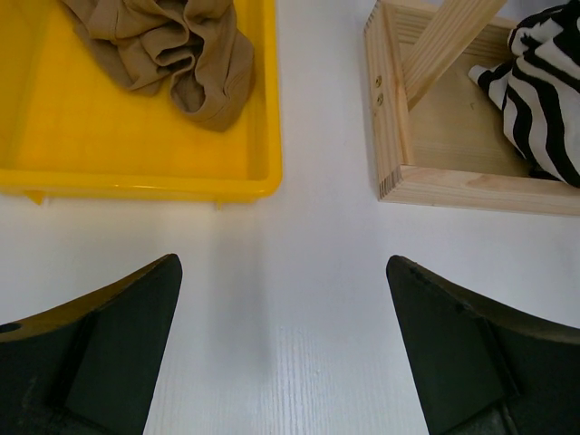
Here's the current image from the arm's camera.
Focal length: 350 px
### Would a small pan to the right move the yellow bin at (79,136) closer to the edge of the picture?
yes

### If the robot was trying to centre the yellow bin at (79,136), did its aim overshoot to the left?
no

